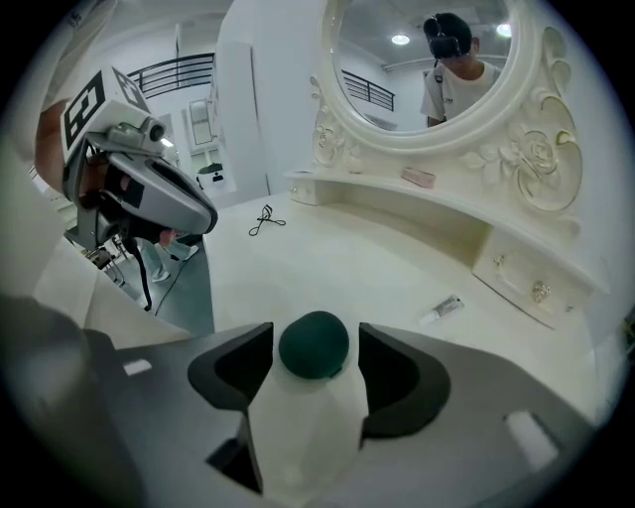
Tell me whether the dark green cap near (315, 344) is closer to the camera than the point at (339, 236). Yes.
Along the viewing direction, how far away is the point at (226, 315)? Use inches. 5.6 inches.
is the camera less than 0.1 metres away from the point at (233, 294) No.
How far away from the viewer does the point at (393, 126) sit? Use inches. 10.4 inches.
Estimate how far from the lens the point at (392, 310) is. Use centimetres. 13.4 centimetres.
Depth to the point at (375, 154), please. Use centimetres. 31.2 centimetres.
